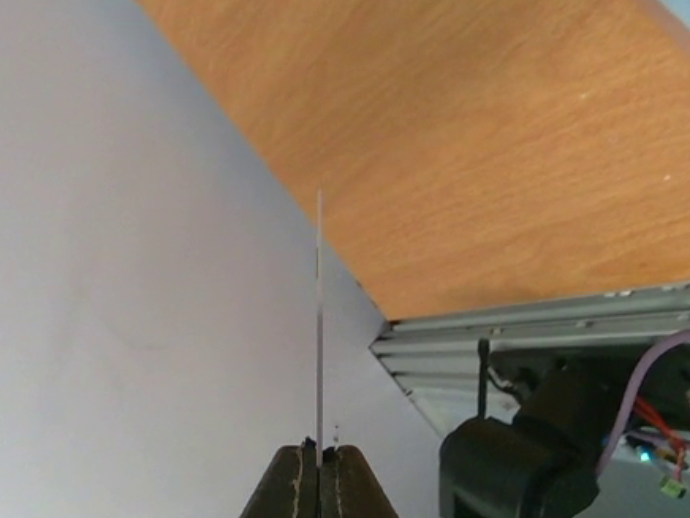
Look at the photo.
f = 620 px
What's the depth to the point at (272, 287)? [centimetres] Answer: about 71.1 cm
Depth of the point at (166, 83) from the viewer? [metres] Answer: about 0.689 m
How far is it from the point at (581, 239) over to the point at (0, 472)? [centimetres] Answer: about 54.2 cm
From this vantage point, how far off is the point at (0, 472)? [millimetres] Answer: about 564 mm
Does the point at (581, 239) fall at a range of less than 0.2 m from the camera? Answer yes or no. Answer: no
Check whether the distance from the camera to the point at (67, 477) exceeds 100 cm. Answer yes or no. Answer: no
